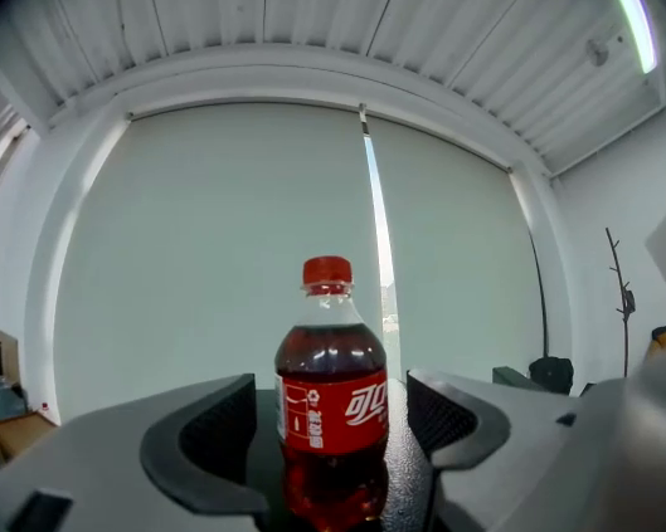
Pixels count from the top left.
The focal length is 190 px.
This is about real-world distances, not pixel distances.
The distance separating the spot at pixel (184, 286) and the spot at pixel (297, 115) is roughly 1.228m.
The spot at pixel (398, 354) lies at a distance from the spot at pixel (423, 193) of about 0.956m.
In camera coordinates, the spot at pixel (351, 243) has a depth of 0.885m.
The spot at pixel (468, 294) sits 0.955m from the camera.
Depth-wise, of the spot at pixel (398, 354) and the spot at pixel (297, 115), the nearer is the spot at pixel (398, 354).
